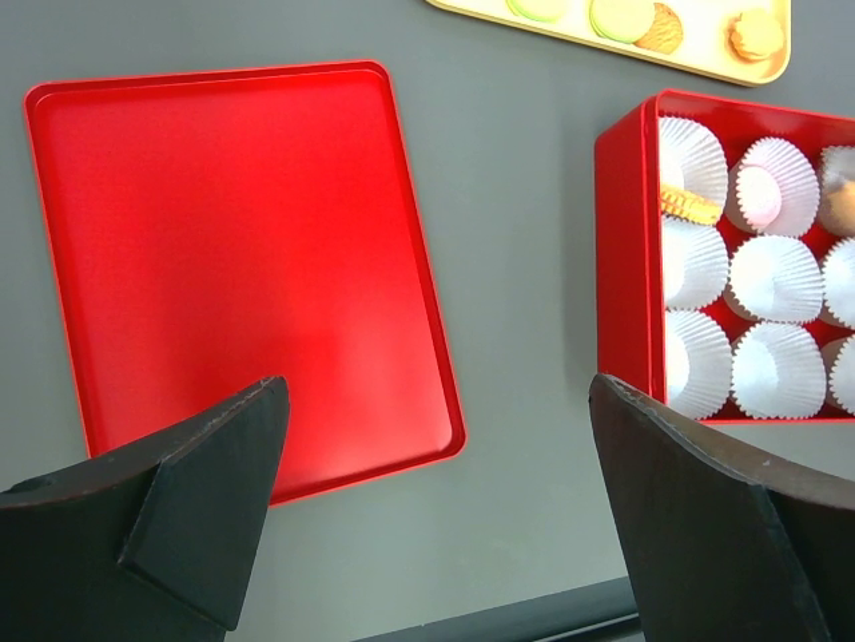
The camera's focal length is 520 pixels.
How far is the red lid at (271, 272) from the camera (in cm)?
28.4
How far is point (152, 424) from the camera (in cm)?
28.0
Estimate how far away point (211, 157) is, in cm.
29.9
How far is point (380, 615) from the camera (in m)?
0.302
